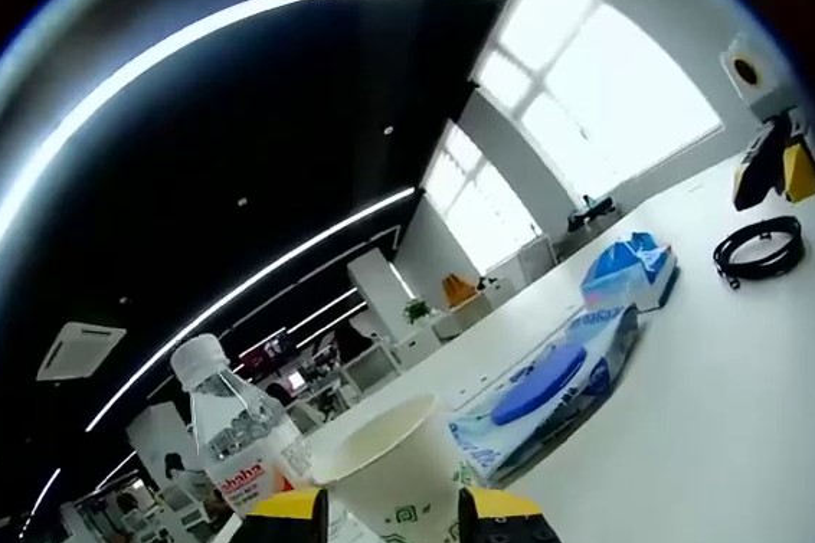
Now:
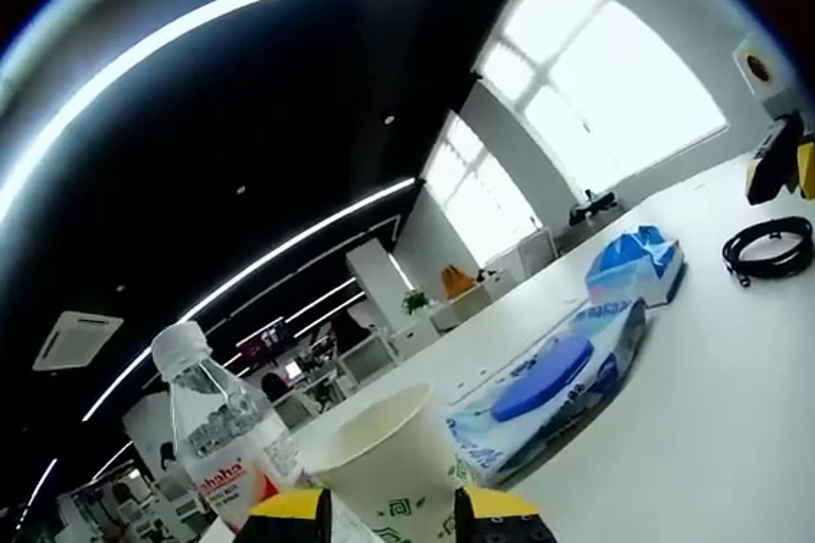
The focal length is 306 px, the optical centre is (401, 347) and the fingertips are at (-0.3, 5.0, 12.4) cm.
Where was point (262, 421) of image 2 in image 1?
[278, 426]
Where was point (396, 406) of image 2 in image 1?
[401, 417]
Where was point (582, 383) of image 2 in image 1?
[575, 387]
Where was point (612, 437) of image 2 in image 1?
[606, 438]
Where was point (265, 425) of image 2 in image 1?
[281, 430]
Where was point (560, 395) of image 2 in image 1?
[555, 398]
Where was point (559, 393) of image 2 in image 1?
[554, 397]
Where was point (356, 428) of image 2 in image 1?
[362, 438]
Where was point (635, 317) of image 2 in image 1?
[627, 323]
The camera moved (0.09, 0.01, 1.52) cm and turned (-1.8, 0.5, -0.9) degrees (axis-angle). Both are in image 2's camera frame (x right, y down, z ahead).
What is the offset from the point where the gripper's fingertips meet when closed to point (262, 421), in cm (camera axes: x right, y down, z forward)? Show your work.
Match in image 1: (278, 426)
Lens distortion: too large to triangulate
Depth ~ 13.0 cm
Right of the camera ~ -6.5 cm
Down from the camera ~ 3.5 cm
From the fingertips = (right, down, depth) - fingertips = (-6.5, 3.5, 13.0) - (-0.3, 5.0, 12.4) = (-6.2, -1.5, 0.6) cm
Between the fingers? no
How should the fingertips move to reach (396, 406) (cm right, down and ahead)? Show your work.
Match in image 1: (401, 417)
Lens distortion: small
With the camera's turn undone = (401, 417) rotated by (1.8, -0.5, 0.9) degrees = (397, 407)
Disparity in x = 397 - 396 = 1 px, too small to triangulate
Depth ~ 15.1 cm
Right of the camera = (x - centre x) * depth / focal length = (396 - 401) * 15.1 / 306 = -0.2 cm
Down from the camera = (y - centre y) * depth / focal length = (406 - 347) * 15.1 / 306 = 2.9 cm
From the fingertips = (right, down, depth) - fingertips = (-0.2, 2.9, 15.1) - (-0.3, 5.0, 12.4) = (0.1, -2.1, 2.7) cm
Between the fingers? no
